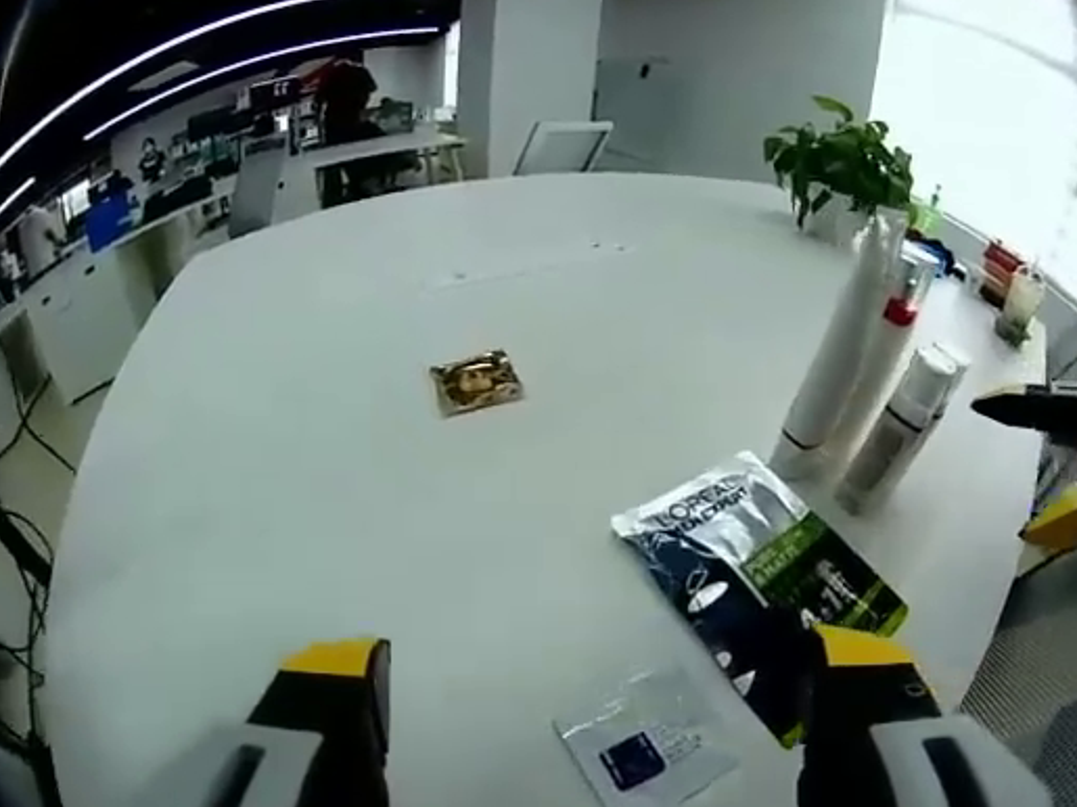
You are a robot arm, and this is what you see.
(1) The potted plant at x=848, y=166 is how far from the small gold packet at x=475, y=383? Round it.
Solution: 34 in
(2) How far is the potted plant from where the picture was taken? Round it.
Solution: 26 in
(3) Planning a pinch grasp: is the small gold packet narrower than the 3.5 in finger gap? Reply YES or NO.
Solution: YES
